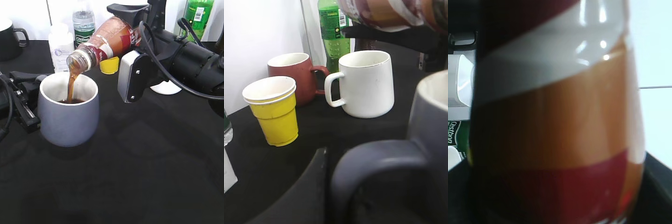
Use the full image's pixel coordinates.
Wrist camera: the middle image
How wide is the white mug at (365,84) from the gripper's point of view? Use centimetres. 10.9
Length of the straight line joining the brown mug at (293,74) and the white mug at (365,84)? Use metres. 0.132
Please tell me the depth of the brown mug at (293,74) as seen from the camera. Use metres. 0.394
